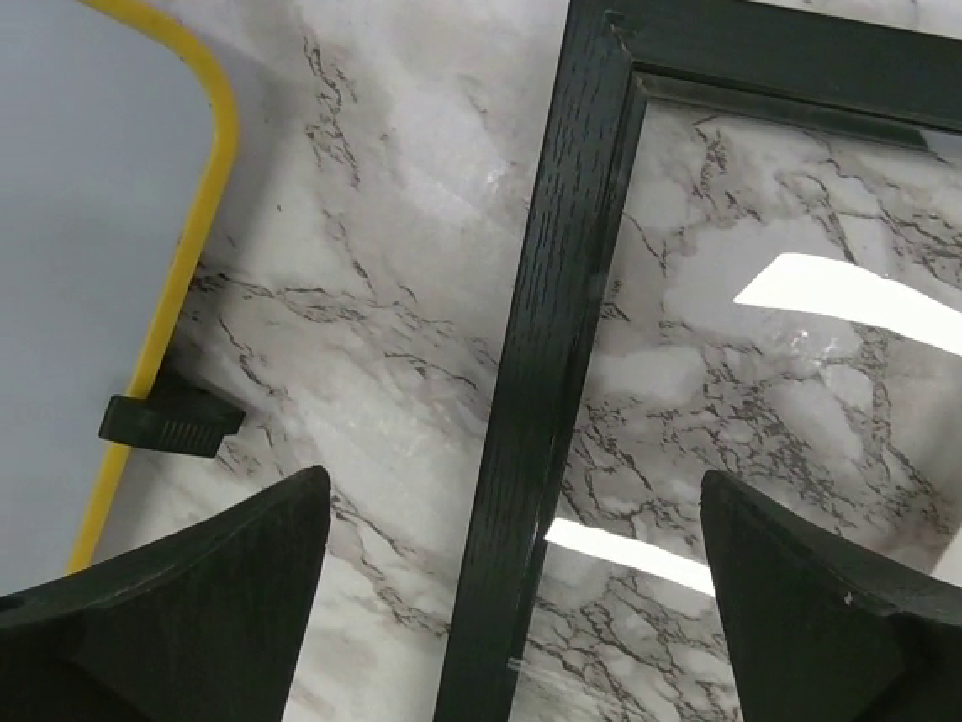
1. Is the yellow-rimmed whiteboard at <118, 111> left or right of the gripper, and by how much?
left: 9.4cm
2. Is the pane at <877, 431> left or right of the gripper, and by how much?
right: 10.8cm
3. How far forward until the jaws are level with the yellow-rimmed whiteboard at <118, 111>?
7.1cm
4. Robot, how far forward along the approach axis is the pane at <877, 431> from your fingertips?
4.0cm
